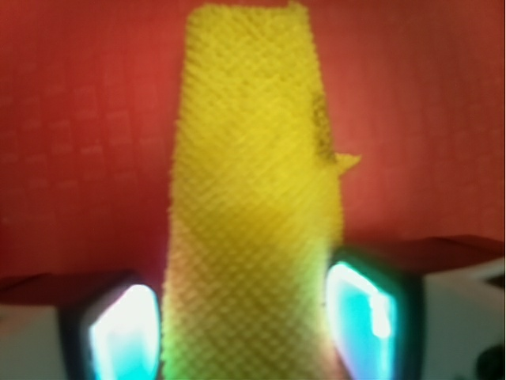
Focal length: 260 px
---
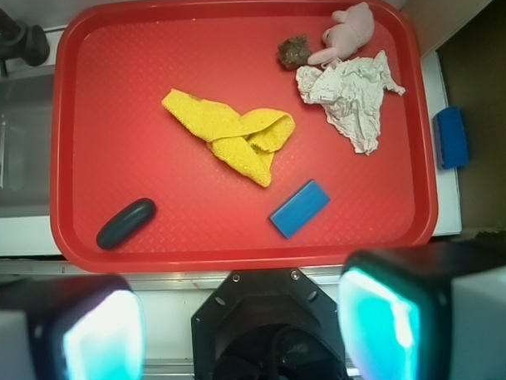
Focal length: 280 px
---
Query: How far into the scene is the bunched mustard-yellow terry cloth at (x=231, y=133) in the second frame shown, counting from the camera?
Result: 28.3 centimeters
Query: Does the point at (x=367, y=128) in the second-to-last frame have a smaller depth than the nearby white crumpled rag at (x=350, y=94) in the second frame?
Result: Yes
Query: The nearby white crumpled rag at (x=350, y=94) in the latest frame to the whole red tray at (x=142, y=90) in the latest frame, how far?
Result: 22.7 centimeters
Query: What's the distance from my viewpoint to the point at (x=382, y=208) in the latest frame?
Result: 30.0 centimeters
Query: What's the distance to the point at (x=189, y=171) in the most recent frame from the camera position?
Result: 29.4 centimeters
